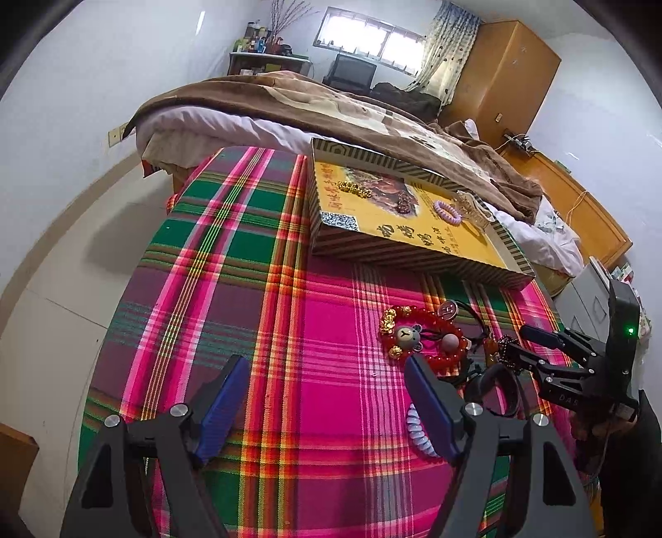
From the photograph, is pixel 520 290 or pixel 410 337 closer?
pixel 410 337

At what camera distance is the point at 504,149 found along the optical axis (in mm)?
1584

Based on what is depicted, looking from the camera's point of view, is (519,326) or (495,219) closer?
(519,326)

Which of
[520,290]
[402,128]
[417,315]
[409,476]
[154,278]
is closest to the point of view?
[409,476]

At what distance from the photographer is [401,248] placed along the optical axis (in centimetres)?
21.7

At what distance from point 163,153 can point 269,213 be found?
1.832ft

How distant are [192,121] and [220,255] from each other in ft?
1.814

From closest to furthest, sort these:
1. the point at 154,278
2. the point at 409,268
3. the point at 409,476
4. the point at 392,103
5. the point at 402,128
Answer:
1. the point at 409,476
2. the point at 154,278
3. the point at 409,268
4. the point at 402,128
5. the point at 392,103

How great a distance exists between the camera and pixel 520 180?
1.098 m

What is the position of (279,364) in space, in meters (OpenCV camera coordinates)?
(-0.030, 0.047, 0.151)

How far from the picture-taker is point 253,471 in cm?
10.6

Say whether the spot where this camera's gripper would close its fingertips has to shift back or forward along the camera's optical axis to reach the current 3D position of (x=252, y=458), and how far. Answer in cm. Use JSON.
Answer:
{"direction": "back", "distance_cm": 2.0}

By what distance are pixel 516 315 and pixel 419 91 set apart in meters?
2.765

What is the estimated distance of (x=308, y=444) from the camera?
4.90 inches

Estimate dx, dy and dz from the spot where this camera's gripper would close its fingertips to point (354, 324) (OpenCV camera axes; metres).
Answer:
(0.020, -0.009, 0.057)

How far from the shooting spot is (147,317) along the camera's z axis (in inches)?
5.50

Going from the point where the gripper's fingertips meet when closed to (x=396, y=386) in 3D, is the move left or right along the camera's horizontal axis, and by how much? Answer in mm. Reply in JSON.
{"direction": "right", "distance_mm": 47}

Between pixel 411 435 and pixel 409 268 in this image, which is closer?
pixel 411 435

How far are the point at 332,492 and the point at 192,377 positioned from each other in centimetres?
10.5

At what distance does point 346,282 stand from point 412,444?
0.137 metres

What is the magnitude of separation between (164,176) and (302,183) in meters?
1.219

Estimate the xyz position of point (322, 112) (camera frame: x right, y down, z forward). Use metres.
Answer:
(-0.019, -0.645, 0.764)

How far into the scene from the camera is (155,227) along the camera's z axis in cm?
83.6

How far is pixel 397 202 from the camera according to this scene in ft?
1.077

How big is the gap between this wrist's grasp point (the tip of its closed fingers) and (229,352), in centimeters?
6.3

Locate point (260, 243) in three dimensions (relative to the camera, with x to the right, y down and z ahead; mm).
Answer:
(-59, -39, 212)

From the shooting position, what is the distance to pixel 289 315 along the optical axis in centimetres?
17.6
